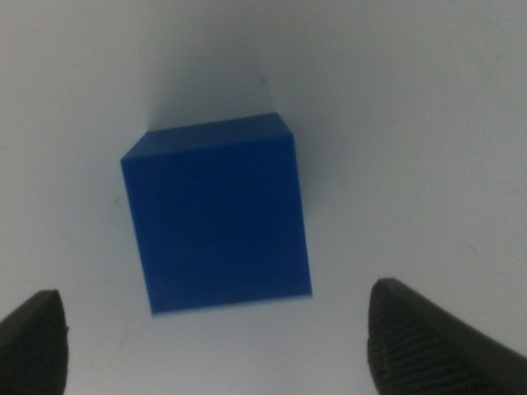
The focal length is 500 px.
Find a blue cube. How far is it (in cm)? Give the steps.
Pixel: (216, 214)
Endpoints: (133, 223), (301, 203)
Apparent size = √((301 - 133)² + (223 - 203)²) = 169 px
True size ≈ 5.0 cm
Distance = focal length × true size / apparent size = 500 × 5.0 / 169 = 14.8 cm
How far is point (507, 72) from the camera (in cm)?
18.1
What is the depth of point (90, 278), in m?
0.21
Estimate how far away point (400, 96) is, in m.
0.18
